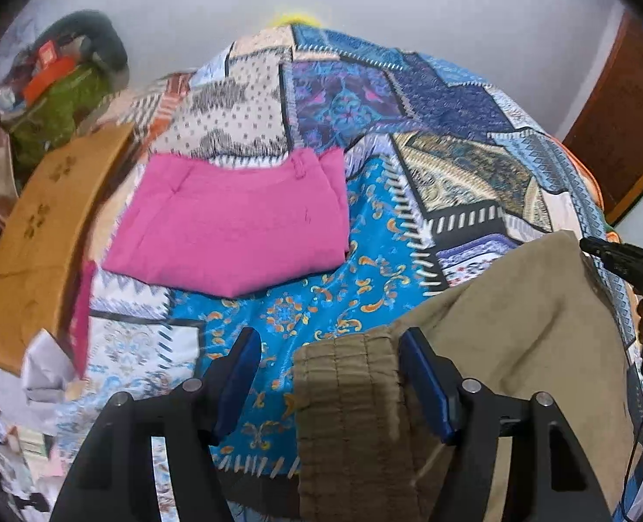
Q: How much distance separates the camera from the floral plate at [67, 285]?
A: Can't see any floral plate.
Q: Locate a folded pink garment with one point.
A: [237, 228]
Q: Please tell me the depth of the ribbed waistband as seen from the camera.
A: Approx. 0.102 metres.
Q: Point to the patchwork bedspread, then give the depth in m.
A: [329, 289], 0.189 metres
